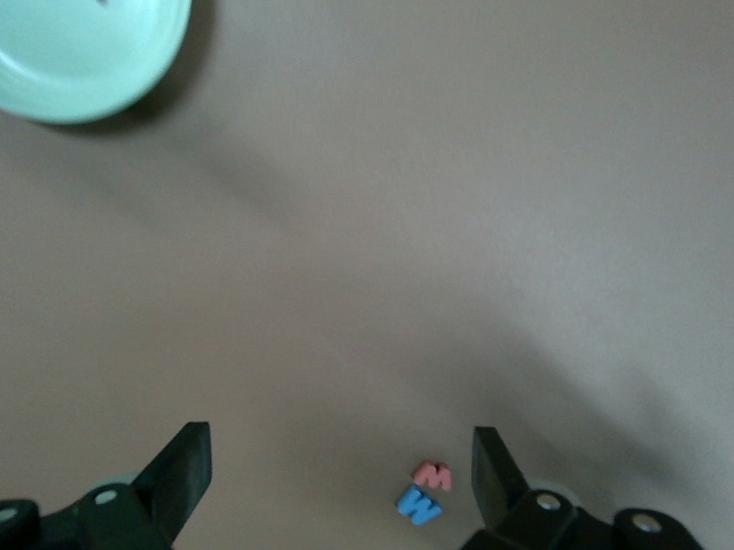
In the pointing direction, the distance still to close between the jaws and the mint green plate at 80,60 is 16.6 centimetres.
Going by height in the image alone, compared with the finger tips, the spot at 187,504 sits lower.
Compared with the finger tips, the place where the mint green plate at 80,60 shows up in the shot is higher.
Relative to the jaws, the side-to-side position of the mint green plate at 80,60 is 19.5 centimetres to the left.
